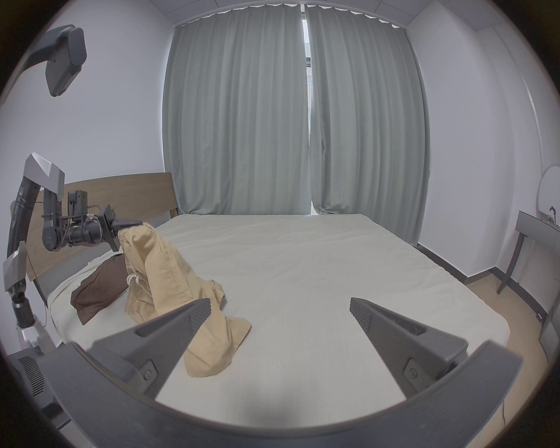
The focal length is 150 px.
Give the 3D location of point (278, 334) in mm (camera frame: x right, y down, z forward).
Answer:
(-4, 276, 329)

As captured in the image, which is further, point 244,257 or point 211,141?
point 211,141

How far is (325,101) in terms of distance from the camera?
110.0 centimetres

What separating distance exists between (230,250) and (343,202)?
3.769 feet

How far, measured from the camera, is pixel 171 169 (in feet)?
4.331

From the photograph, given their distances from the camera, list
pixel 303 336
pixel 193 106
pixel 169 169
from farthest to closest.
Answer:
pixel 169 169 > pixel 193 106 > pixel 303 336

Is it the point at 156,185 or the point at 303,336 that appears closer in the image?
the point at 303,336

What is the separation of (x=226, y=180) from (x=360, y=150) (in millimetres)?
1329

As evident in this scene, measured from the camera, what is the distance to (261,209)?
4.897 feet

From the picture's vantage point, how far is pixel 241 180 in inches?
55.23

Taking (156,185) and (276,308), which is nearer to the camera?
(276,308)

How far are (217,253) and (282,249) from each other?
331 mm

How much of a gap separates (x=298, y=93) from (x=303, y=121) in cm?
27.6

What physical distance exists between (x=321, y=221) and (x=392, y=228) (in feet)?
2.990

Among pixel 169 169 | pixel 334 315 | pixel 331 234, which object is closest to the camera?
pixel 334 315

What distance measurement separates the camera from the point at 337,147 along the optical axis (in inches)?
47.87

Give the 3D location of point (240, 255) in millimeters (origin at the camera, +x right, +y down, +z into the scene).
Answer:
(-193, 150, 714)

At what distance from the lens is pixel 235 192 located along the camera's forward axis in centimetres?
143.9

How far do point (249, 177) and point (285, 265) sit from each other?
40.45 inches

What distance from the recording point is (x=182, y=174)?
1378 millimetres

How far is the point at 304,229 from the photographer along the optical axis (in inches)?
41.04

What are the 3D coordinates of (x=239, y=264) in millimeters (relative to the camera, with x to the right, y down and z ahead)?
(-177, 175, 643)

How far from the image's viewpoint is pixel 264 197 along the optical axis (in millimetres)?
1450
